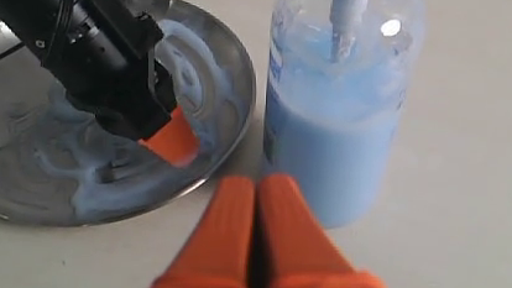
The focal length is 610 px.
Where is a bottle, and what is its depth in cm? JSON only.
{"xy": [346, 19], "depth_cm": 32.5}
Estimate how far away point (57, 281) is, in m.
0.401
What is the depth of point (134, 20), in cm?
38.9
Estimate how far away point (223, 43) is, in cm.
55.5
